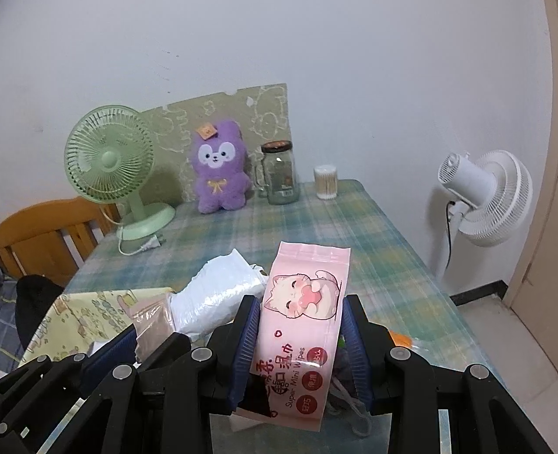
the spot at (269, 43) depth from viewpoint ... 56cm.
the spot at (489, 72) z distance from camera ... 57cm.
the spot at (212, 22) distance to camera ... 52cm.
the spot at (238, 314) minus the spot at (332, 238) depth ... -38cm.
